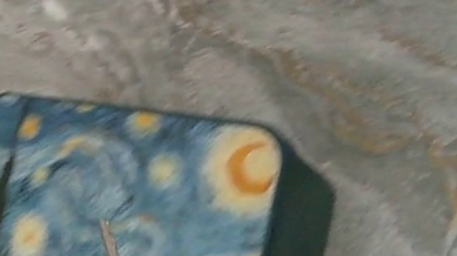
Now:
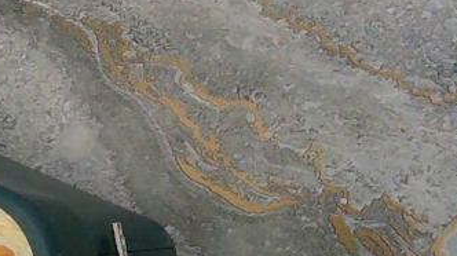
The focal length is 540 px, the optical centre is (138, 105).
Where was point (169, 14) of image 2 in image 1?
[324, 42]
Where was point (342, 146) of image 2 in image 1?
[433, 110]
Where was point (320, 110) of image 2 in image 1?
[419, 91]
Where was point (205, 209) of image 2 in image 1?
[349, 151]
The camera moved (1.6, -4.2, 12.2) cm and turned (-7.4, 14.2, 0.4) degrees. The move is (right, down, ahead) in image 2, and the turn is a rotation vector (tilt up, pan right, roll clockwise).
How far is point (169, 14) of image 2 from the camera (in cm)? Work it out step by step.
Same point in image 1: (324, 42)
Lens distortion: small
With the camera's turn undone = (324, 42) rotated by (7.4, -14.2, -0.4) degrees = (185, -26)
Disparity in y = -26 - 14 = -40 px
Pixels from centre = -26 - 105 = -131 px
Depth = (focal length * move down - pixels from centre * move ahead) / disparity = (540 * (-4.2) - (-131) * 12.2) / (-40) = (-2268 - (-1598.2)) / (-40) = -669.8 / (-40) = 16.7 cm
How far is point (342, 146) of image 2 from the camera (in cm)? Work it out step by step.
Same point in image 1: (433, 110)
Lens distortion: small
With the camera's turn undone = (433, 110) rotated by (7.4, -14.2, -0.4) degrees = (278, 41)
Disparity in y = 41 - 146 = -105 px
Pixels from centre = 41 - 105 = -64 px
Depth = (focal length * move down - pixels from centre * move ahead) / disparity = (540 * (-4.2) - (-64) * 12.2) / (-105) = (-2268 - (-780.8)) / (-105) = -1487.2 / (-105) = 14.2 cm
